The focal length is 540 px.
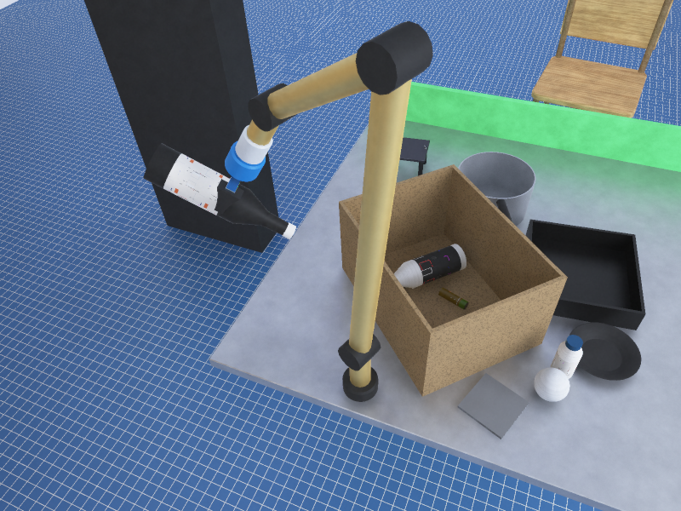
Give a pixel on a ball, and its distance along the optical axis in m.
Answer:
(552, 384), 1.058 m

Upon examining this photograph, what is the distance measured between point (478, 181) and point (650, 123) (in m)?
0.503

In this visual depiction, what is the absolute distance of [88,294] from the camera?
92.39 inches

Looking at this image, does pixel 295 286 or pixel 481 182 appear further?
pixel 481 182

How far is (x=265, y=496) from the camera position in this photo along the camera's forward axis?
5.659 feet

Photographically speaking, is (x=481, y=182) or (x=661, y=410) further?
(x=481, y=182)

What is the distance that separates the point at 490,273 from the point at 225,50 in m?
1.161

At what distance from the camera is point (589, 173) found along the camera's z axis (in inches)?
62.86

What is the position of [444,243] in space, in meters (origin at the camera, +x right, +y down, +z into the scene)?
(0.272, -0.032, 1.418)

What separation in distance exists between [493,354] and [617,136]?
869 millimetres

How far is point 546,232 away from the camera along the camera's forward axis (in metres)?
1.394

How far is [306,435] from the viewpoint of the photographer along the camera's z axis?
1.859 metres

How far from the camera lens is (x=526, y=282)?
1156mm

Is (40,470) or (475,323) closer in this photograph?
(475,323)

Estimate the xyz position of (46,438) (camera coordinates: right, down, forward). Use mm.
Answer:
(-1023, 635, 1893)

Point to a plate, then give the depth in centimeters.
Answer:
[607,352], 116.9 centimeters

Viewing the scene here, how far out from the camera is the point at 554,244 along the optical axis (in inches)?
55.09

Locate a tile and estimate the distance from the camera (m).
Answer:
[493,405], 1.090 m

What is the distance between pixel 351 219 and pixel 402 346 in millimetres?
289

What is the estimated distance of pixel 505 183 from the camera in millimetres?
1548

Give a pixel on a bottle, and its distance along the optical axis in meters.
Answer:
(432,266), 1.283 meters
